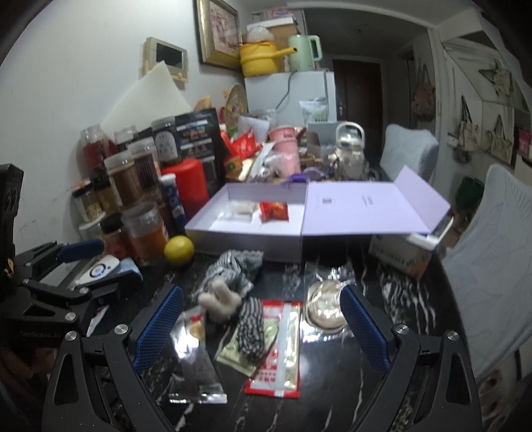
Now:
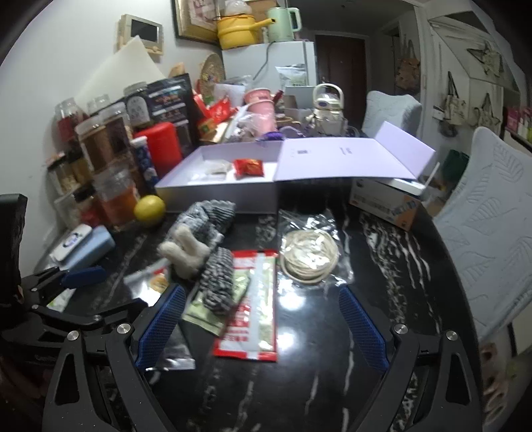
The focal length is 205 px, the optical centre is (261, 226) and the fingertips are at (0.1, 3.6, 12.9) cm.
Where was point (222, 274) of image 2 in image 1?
[255, 326]
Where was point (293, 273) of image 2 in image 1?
[316, 324]
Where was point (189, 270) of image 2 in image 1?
[223, 317]
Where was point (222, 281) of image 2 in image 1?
[257, 333]
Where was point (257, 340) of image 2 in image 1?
[283, 381]
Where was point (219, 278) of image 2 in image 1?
[253, 330]
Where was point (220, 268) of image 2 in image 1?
[253, 320]
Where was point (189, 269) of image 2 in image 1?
[223, 317]
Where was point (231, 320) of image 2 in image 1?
[262, 364]
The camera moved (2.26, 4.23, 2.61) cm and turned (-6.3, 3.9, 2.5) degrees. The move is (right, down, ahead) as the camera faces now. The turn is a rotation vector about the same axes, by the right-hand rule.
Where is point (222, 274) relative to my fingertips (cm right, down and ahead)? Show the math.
In image 1: (255, 326)
Lens distortion: too large to triangulate
Estimated depth ≈ 19.7 cm
Right of the camera ≈ -3.9 cm
Down from the camera ≈ 4.7 cm
From the fingertips = (right, down, depth) − fingertips = (-3.9, 4.7, 19.7) − (0.1, 3.6, 12.9) = (-4.0, 1.1, 6.8) cm
If I closed now, would that point be between the fingertips? no
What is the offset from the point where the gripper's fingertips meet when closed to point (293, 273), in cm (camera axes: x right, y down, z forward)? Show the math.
In image 1: (316, 324)
Lens distortion: too large to triangulate
Estimated depth ≈ 23.0 cm
Right of the camera ≈ 3.6 cm
Down from the camera ≈ 5.5 cm
From the fingertips = (right, down, depth) − fingertips = (3.6, 5.5, 23.0) − (0.1, 3.6, 12.9) = (3.5, 1.9, 10.1) cm
If I closed now, would that point be between the fingertips? no
